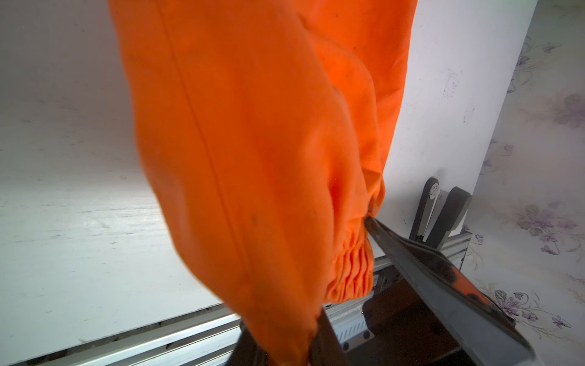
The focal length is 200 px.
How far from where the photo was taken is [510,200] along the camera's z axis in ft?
1.723

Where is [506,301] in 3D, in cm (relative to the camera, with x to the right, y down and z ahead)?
(57.1, 29.8, 53.7)

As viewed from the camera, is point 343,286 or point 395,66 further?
point 395,66

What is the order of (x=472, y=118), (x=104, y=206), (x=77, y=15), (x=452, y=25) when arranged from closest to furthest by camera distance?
(x=77, y=15) < (x=104, y=206) < (x=452, y=25) < (x=472, y=118)

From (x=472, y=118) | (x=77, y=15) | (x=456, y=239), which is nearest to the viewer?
(x=77, y=15)

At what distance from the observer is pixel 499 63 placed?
1.310 feet

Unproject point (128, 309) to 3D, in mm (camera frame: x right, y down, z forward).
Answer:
(-128, 96, 162)

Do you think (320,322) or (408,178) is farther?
(408,178)

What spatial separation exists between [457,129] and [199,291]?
471 mm

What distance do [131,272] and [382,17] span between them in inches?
10.90

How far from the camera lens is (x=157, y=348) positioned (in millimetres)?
185

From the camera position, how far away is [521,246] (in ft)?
1.677

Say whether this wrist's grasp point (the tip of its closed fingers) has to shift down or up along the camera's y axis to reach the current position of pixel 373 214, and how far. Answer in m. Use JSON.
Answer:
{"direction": "up", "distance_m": 0.028}

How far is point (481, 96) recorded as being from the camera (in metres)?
0.396

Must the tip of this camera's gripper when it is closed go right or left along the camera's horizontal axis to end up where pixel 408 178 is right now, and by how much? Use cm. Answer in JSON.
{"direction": "right", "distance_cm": 19.0}

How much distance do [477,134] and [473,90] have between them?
10.8 centimetres

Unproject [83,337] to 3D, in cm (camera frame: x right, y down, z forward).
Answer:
(-15.3, 10.9, 15.1)

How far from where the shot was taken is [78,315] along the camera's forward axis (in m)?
0.145

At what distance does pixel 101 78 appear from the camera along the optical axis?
0.121 metres

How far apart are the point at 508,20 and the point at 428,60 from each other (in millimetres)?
261

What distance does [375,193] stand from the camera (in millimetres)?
145

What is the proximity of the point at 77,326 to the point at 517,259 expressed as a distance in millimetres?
826

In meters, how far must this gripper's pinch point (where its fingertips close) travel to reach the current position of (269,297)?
0.036

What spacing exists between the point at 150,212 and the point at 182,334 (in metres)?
0.119

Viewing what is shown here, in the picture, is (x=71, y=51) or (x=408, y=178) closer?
(x=71, y=51)

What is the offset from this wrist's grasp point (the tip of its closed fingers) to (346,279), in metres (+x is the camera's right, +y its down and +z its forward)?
(0.033, 0.004, 0.025)

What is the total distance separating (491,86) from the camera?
40.9 cm
